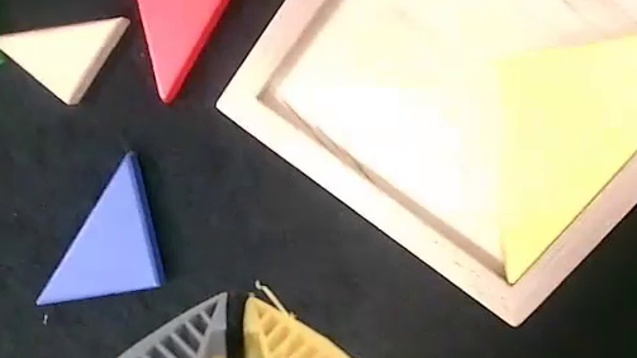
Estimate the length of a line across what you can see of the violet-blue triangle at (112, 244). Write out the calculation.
Actual size ≈ 3.3 cm
Edges: (82, 226), (164, 276)
Size in pixels = √((164 − 82)² + (276 − 226)²) = 96 px
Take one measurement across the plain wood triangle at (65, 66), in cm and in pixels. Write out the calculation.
Actual size ≈ 2.5 cm
Edges: (59, 27), (71, 104)
Size in pixels = √((71 − 59)² + (104 − 27)²) = 78 px
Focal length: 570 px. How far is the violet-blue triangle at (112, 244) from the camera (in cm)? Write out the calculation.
Distance = focal length × actual size / size in pixels = 570 × 3.3 / 96 = 19.6 cm
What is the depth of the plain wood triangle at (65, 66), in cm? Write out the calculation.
Distance = focal length × actual size / size in pixels = 570 × 2.5 / 78 = 18.3 cm
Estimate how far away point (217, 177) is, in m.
0.196
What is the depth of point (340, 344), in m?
0.201
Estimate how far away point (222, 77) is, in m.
0.189
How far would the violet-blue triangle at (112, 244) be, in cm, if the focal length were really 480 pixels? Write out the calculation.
Distance = focal length × actual size / size in pixels = 480 × 3.3 / 96 = 16.5 cm
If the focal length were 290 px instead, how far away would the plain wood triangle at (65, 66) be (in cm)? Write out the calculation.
Distance = focal length × actual size / size in pixels = 290 × 2.5 / 78 = 9.3 cm
